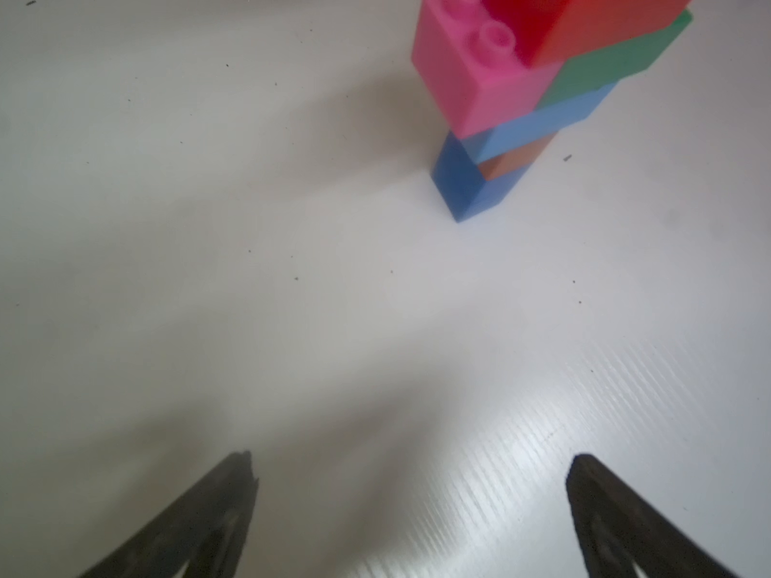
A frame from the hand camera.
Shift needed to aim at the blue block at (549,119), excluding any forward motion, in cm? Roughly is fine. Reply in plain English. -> The in-plane displacement between the gripper axis and the blue block at (549,119) amounts to 5 cm to the right and 9 cm up.
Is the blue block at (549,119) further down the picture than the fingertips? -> No.
